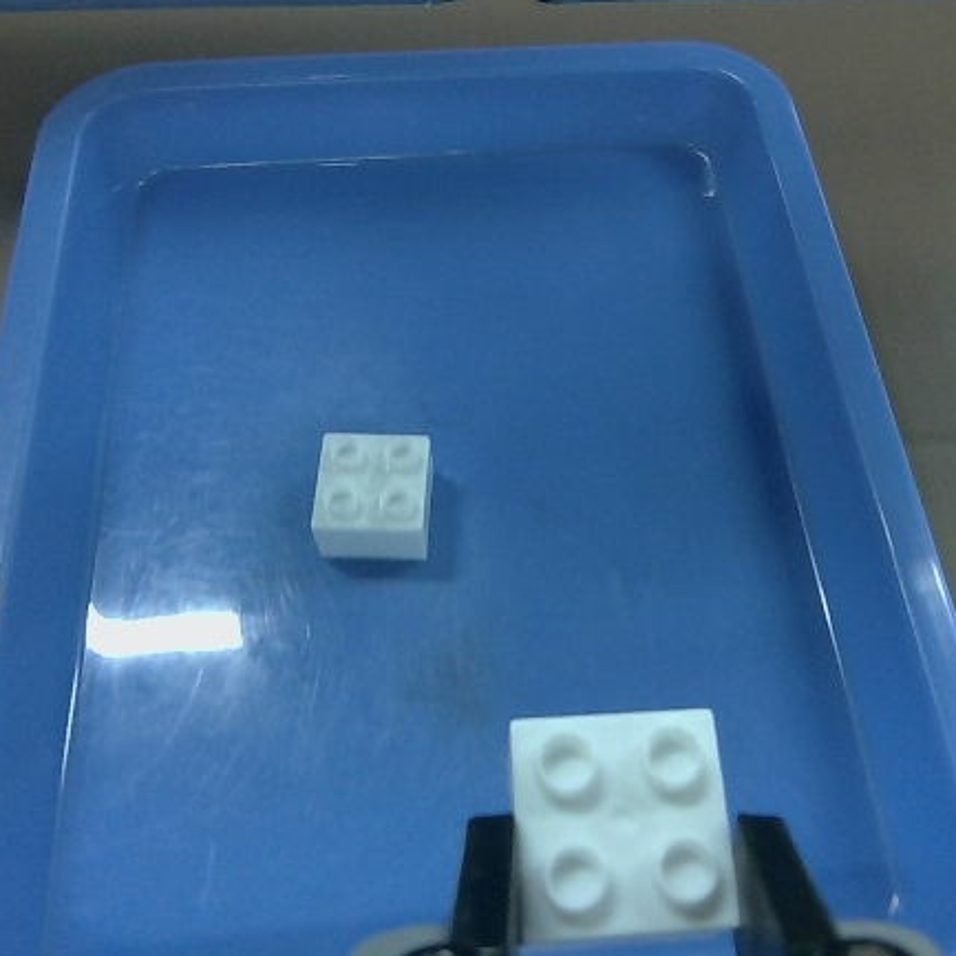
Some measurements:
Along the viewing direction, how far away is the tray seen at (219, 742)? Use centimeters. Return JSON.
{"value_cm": 28}
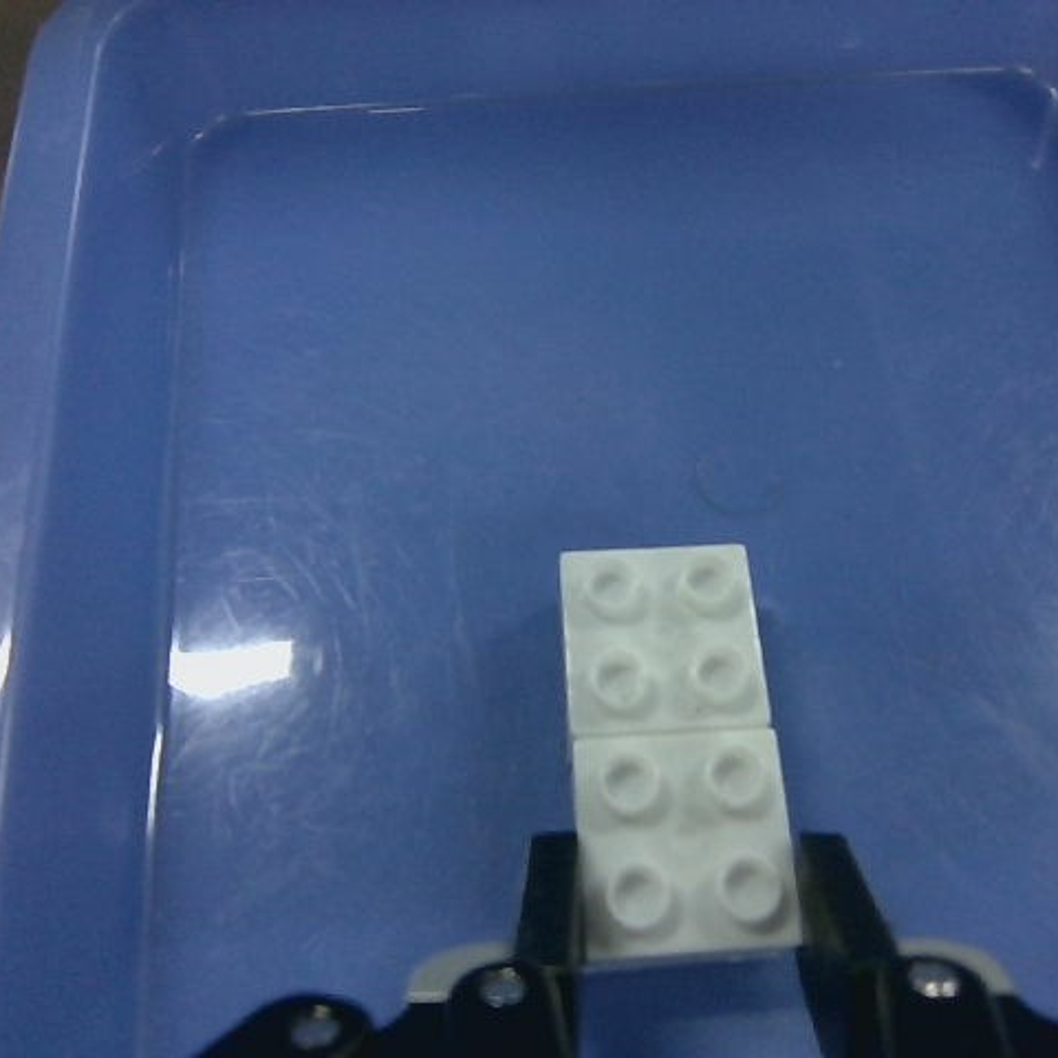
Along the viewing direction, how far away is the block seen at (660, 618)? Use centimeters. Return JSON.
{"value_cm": 17}
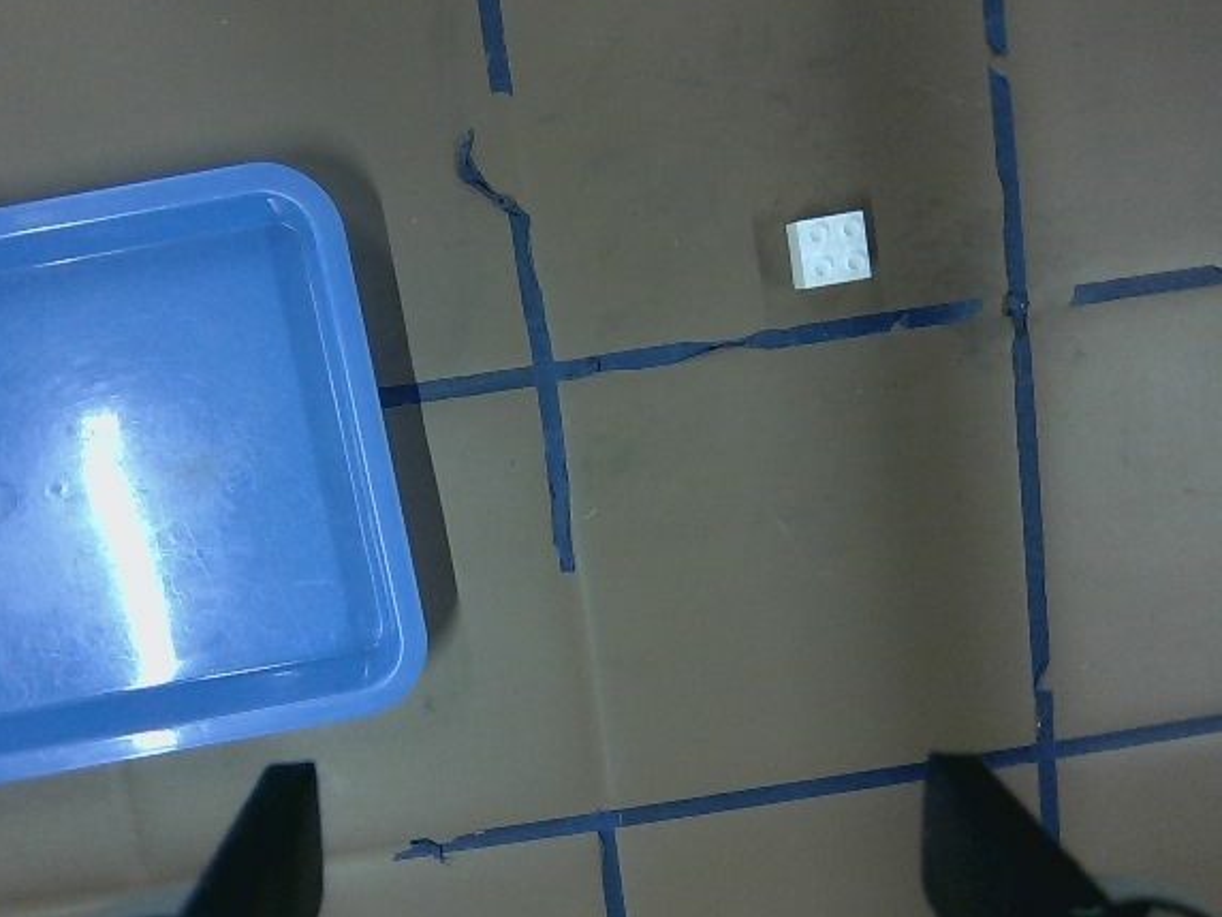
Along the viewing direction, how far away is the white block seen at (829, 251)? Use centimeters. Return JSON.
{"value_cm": 47}
